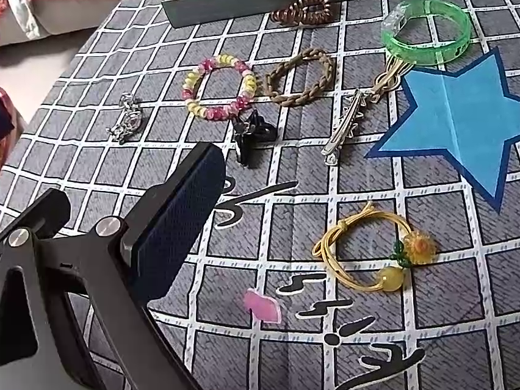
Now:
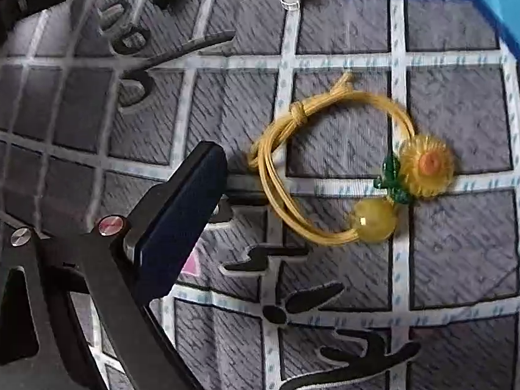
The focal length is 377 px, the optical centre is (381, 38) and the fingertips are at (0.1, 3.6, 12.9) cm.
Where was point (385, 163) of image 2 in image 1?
[394, 246]
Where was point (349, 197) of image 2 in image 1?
[375, 269]
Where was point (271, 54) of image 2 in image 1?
[322, 193]
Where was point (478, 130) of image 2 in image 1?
[449, 228]
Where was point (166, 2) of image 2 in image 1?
[245, 161]
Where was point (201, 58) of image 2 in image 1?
[276, 197]
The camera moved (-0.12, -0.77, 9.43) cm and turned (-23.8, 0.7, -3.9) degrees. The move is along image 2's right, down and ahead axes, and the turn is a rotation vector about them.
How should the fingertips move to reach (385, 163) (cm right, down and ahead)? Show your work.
Match in image 1: (394, 246)
Lens distortion: too large to triangulate
Depth by eye ≈ 11.3 cm
Right of the camera ≈ 0.1 cm
Down from the camera ≈ 3.9 cm
Offset = (right, down, depth) − fingertips = (0.1, 3.9, 11.3) − (0.1, 3.6, 12.9) = (0.0, 0.3, -1.6) cm
Would closing now pinch that exact spot? yes
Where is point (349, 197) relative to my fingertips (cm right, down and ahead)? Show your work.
Match in image 1: (375, 269)
Lens distortion: too large to triangulate
Depth by eye ≈ 11.0 cm
Right of the camera ≈ -1.0 cm
Down from the camera ≈ 5.0 cm
Offset = (right, down, depth) − fingertips = (-1.0, 5.0, 11.0) − (0.1, 3.6, 12.9) = (-1.1, 1.4, -1.9) cm
Would closing now pinch that exact spot? yes
